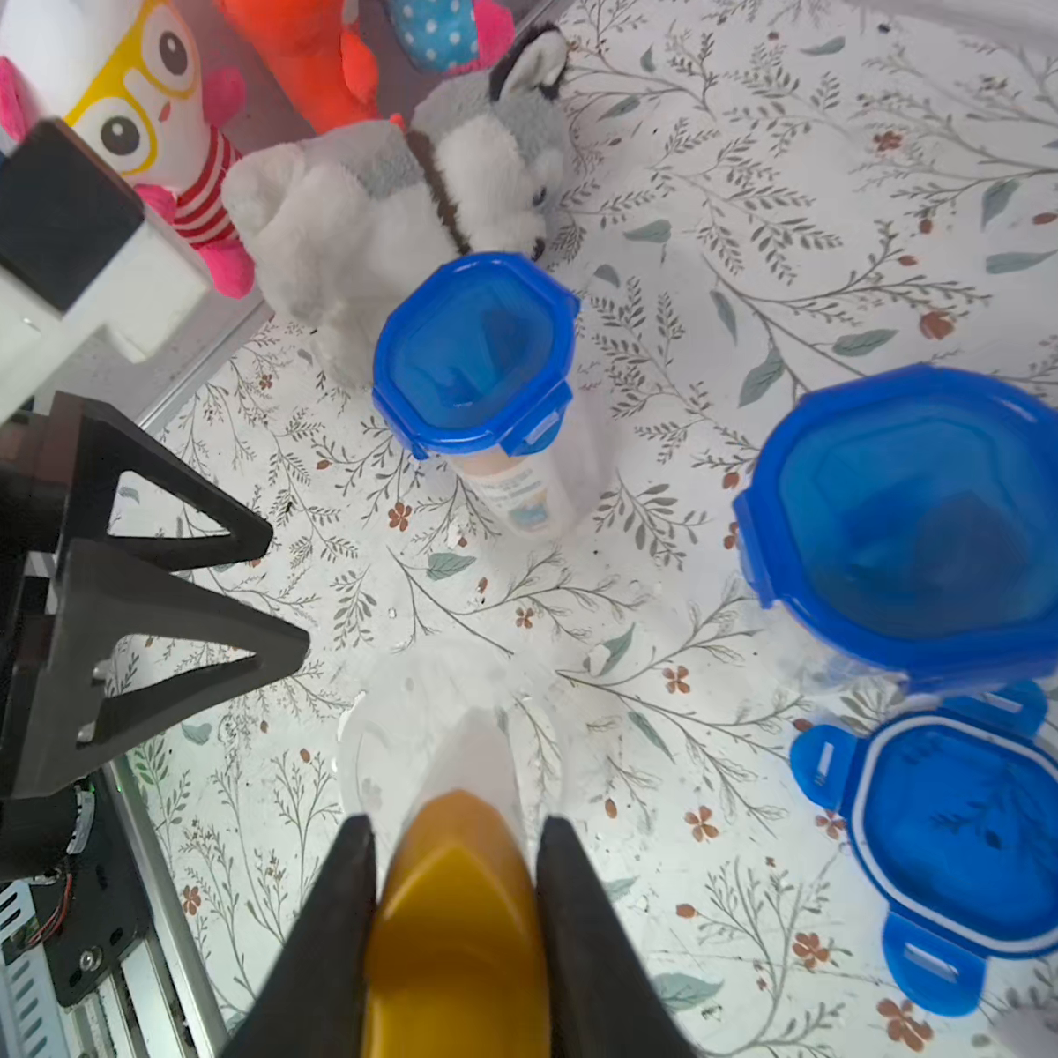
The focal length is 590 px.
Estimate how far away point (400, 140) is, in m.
0.371
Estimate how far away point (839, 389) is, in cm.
18.4
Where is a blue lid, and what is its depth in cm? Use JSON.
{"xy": [478, 339], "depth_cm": 24.3}
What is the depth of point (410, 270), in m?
0.389
